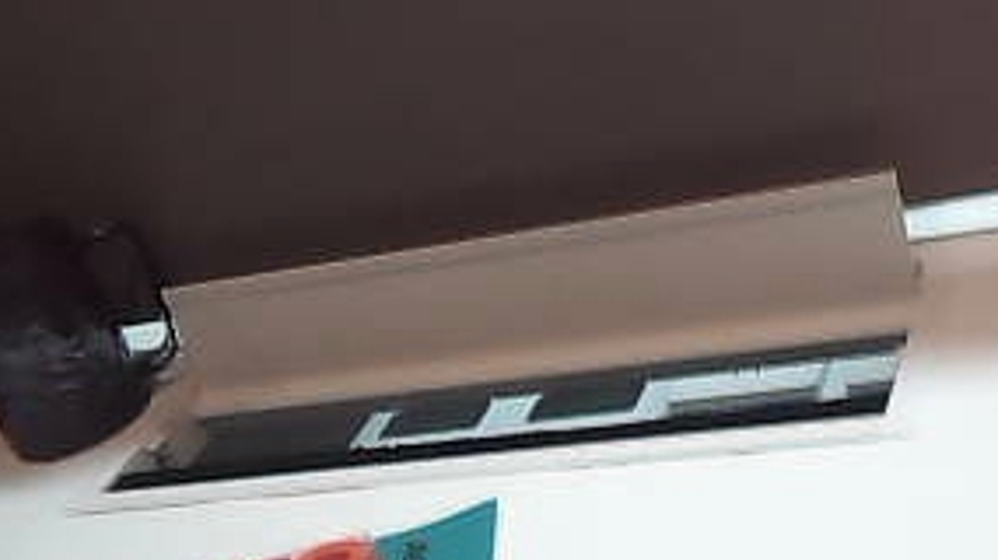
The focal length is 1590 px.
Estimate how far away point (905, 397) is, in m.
0.591
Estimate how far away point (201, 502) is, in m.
0.697
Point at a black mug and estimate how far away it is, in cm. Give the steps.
Location: (19, 302)
Endpoints: (11, 230), (111, 430)
Span in the image = sqrt((111 - 11)^2 + (430 - 230)^2) = 224 px
True span: about 10.8 cm
Depth = focal length * true span / span in the image = 1590 * 10.8 / 224 = 76.7 cm
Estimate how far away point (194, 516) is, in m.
0.689
